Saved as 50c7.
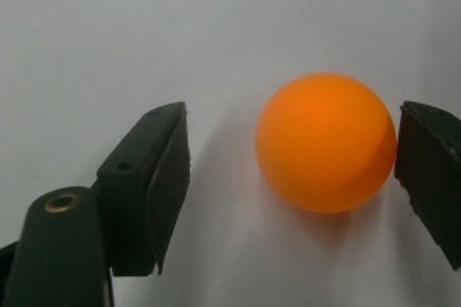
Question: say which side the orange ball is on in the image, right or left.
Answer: right

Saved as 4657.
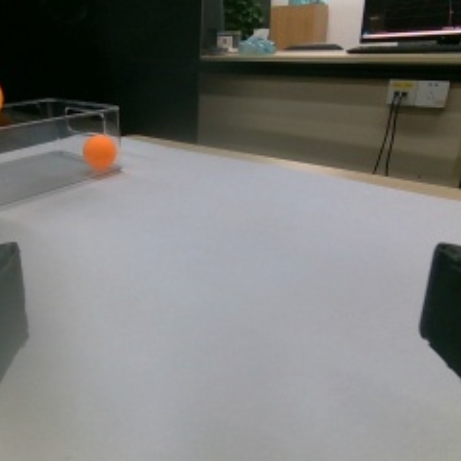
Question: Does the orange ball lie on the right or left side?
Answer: left

